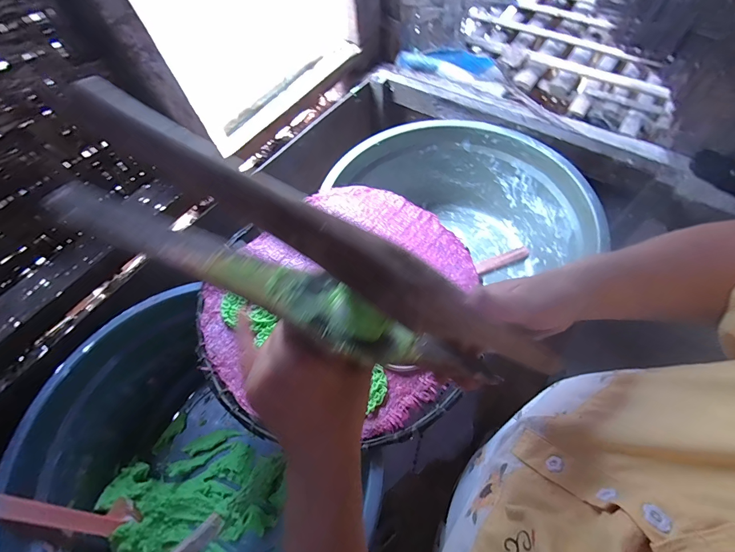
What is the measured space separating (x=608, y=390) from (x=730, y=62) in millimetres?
593

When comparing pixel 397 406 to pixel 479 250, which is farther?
pixel 479 250

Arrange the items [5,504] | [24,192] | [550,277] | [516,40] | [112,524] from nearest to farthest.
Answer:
[550,277] → [5,504] → [112,524] → [24,192] → [516,40]

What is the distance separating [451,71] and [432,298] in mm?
764

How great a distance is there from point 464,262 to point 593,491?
0.283 m

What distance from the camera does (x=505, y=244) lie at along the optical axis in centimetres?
68.4

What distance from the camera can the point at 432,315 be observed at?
0.648 ft

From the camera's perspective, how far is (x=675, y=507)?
18.2 centimetres

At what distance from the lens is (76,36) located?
44.8 cm

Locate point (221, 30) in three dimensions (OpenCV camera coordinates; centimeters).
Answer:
(-34.3, -57.4, 81.6)

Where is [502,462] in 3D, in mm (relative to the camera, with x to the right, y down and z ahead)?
(112, 154, 289)

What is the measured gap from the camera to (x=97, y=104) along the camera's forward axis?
1.644 ft

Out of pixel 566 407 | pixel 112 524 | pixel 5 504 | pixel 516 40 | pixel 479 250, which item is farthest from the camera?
pixel 516 40

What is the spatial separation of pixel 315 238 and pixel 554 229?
0.537 meters

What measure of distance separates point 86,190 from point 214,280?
0.549 meters

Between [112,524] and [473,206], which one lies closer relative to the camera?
[112,524]

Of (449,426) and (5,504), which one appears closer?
(5,504)

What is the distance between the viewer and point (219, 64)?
86.9 cm

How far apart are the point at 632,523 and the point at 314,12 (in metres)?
0.962

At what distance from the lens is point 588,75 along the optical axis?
0.711 meters

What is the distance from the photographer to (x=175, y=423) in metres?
0.555

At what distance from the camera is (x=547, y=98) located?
752mm

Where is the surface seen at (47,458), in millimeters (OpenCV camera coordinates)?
(-378, 215, 412)
